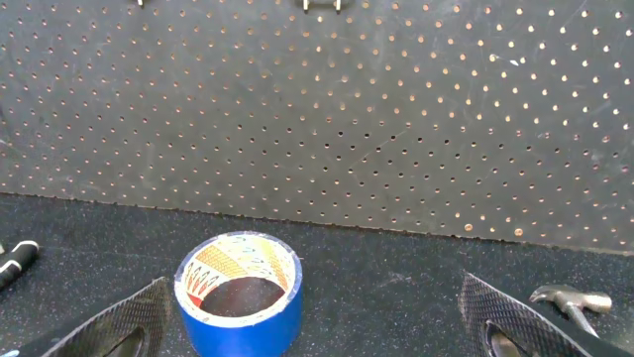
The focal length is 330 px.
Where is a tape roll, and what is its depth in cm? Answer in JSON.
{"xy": [239, 256], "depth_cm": 27.9}
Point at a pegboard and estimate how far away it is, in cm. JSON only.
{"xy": [408, 115], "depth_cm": 30.3}
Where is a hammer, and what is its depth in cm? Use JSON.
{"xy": [571, 300], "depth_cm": 26.1}
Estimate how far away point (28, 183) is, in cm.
38.8
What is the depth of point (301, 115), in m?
0.316
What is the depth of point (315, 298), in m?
0.275
